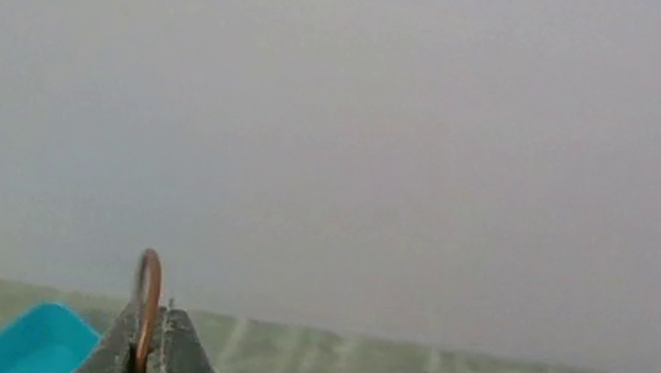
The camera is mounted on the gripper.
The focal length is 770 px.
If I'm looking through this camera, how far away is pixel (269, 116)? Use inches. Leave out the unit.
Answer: 20.0
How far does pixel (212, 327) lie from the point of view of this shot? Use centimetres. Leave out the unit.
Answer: 62.9
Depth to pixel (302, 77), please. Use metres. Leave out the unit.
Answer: 0.486
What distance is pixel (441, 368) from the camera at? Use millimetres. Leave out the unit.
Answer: 654
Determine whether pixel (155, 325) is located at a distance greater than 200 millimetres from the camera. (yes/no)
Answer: no
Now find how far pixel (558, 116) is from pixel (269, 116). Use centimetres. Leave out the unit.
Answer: 17.7
